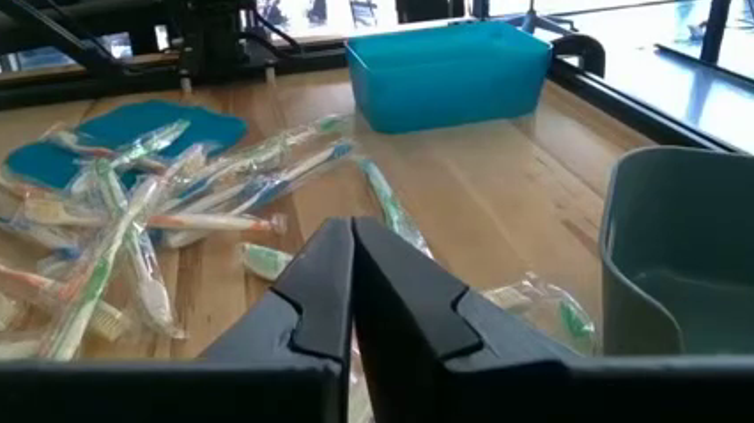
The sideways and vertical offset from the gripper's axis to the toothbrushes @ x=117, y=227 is 5 inches to the left and 5 inches down.
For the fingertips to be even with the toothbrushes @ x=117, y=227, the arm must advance 9 inches.
